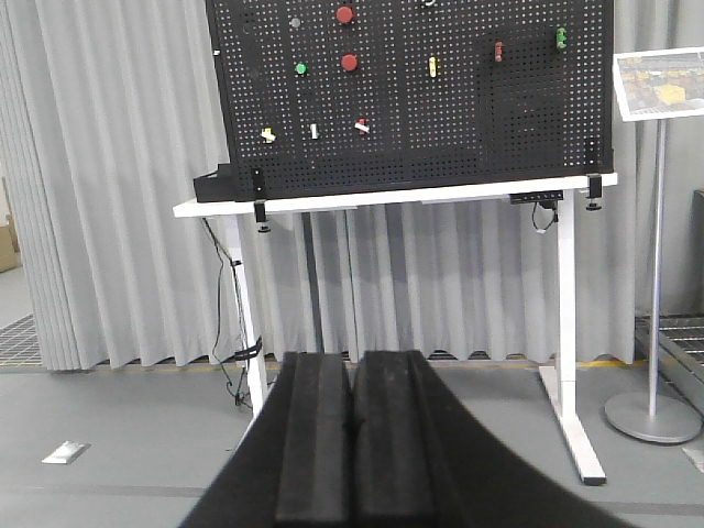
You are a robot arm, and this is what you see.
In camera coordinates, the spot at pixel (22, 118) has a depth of 2277 mm.
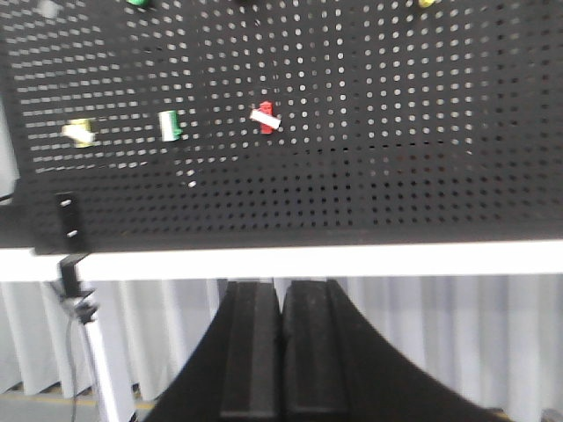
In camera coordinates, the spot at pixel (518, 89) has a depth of 496 mm.
